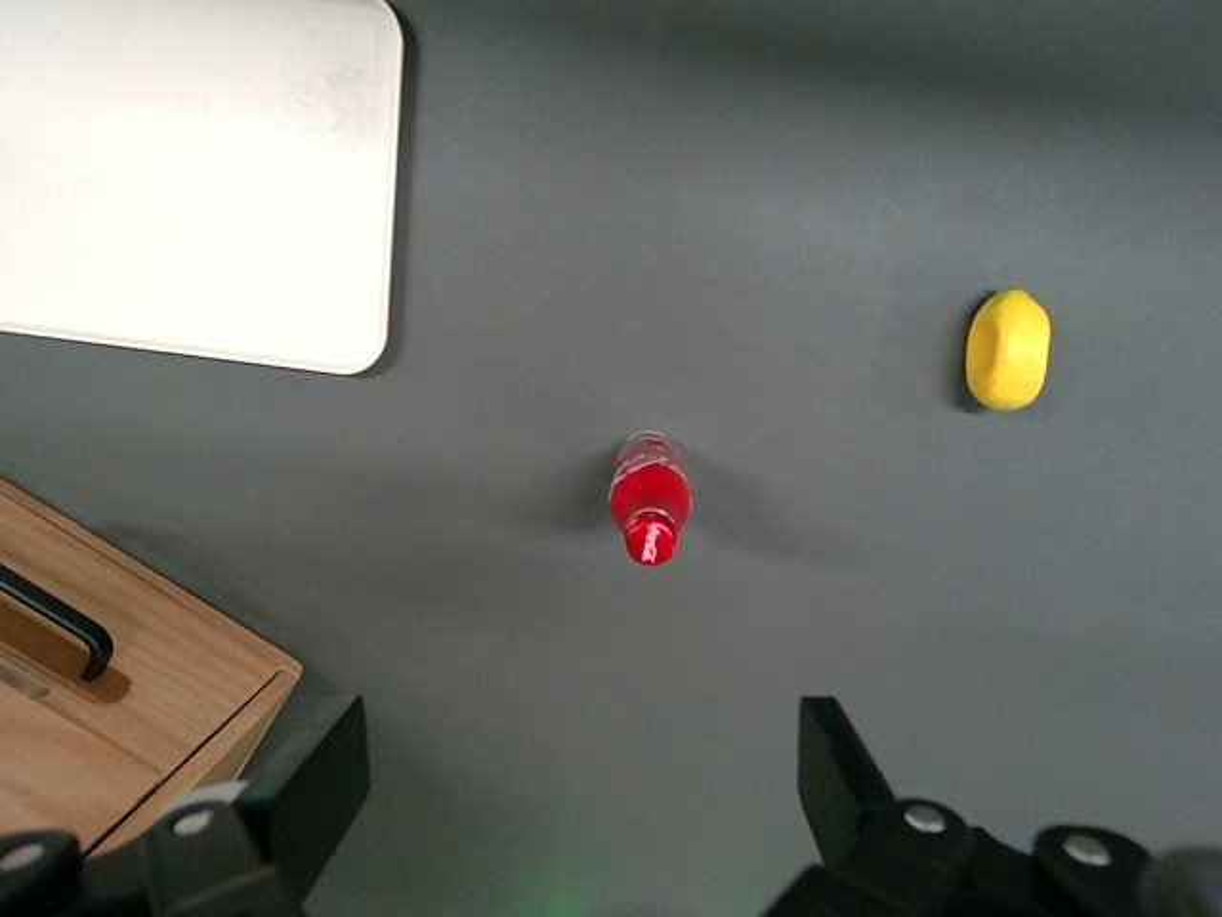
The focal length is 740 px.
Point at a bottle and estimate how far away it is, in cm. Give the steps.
Location: (652, 495)
Edges: (610, 498), (690, 498)
Span in the image = 690 - 610 = 80 px
Physical span ≈ 4.9 cm
Depth = focal length × physical span / span in the image = 740 × 4.9 / 80 = 45.3 cm
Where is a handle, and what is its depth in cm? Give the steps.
Location: (14, 583)
Edges: (18, 574), (106, 667)
Span in the image = √((106 - 18)² + (667 - 574)²) = 128 px
Physical span ≈ 8.5 cm
Depth = focal length × physical span / span in the image = 740 × 8.5 / 128 = 49.1 cm
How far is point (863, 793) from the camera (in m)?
0.104
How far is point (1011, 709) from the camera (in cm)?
61.7
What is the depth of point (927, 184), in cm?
53.0
